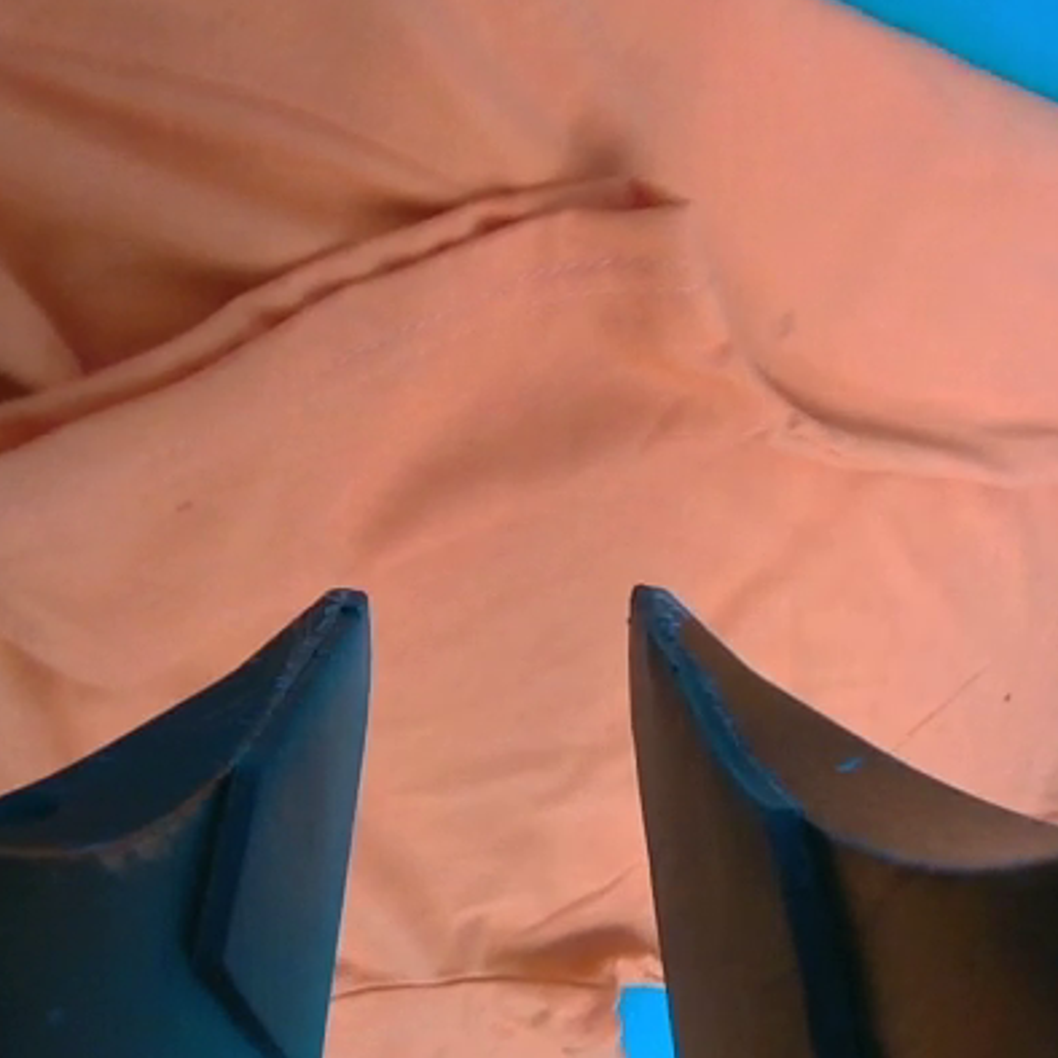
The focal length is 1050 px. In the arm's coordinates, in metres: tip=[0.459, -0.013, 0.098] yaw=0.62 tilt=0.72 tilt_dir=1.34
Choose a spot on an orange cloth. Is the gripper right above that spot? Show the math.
Orange cloth: at (162, 237)
Going straight down, the gripper lands at: (300, 456)
Gap right in the picture ≈ -0.022 m
Gap up in the picture ≈ 0.045 m
Picture right, in the arm's axes = (cos(yaw), sin(yaw)) = (cos(0.62), sin(0.62)) = (0.814, 0.581)
Picture up, in the arm's axes = (-sin(yaw), cos(yaw)) = (-0.581, 0.814)
Move = gap right * picture right + gap up * picture up = -0.022 * (0.814, 0.581) + 0.045 * (-0.581, 0.814) = (-0.044, 0.024) m
Target = tip + move = (0.459, -0.013) + (-0.044, 0.024) = (0.415, 0.011) m
Distance to move = sqrt((-0.044)^2 + 0.024^2) = 0.050 m
Lined up (within 0.02 m)? 0.050 >= 0.02, so no
